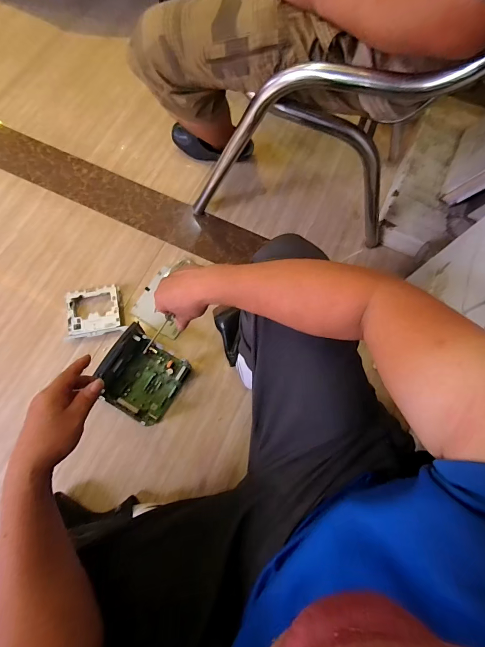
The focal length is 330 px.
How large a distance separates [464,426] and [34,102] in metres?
1.624

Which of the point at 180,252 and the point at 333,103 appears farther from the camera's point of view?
the point at 180,252

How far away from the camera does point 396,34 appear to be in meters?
0.464

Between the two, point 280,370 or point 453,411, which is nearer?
point 453,411

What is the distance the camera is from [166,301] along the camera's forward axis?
482 mm

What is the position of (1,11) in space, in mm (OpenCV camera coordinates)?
(-994, -1289, 1354)

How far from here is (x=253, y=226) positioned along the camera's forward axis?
1.048 metres

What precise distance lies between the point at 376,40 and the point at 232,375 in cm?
71.7

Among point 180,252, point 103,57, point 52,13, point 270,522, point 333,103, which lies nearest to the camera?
point 270,522

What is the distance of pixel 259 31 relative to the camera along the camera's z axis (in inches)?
21.91

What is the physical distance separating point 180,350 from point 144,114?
0.871 meters

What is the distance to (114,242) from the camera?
100.8cm

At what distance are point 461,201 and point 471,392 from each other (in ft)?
3.326

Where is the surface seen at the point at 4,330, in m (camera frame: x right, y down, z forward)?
(-0.672, 0.019, 0.925)

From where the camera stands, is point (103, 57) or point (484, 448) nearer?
point (484, 448)

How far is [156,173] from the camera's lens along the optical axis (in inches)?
43.43

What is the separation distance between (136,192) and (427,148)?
0.951 meters

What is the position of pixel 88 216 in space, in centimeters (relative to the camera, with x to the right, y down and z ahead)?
(-48.7, -33.9, 103.6)

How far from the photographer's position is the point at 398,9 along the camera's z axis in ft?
1.467

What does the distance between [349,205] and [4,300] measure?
110.0 centimetres

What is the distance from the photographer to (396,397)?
30.9cm

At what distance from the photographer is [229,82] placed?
0.627 meters

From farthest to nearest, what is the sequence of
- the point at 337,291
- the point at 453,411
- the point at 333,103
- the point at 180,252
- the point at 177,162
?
1. the point at 177,162
2. the point at 180,252
3. the point at 333,103
4. the point at 337,291
5. the point at 453,411
